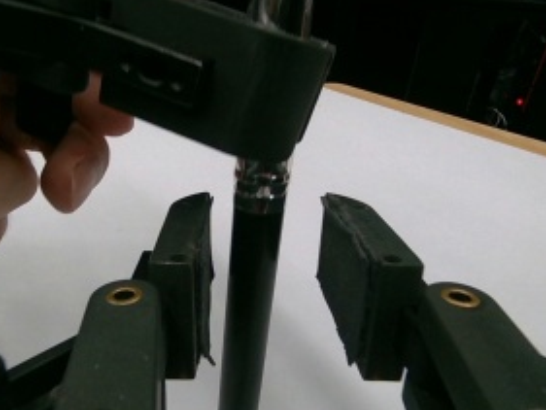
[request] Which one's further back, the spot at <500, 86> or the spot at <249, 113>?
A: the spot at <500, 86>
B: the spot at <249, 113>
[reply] A: the spot at <500, 86>
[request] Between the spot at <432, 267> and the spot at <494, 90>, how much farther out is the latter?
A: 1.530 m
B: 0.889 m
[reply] A: 1.530 m
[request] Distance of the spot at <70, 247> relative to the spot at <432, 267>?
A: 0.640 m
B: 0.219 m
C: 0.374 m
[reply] B: 0.219 m
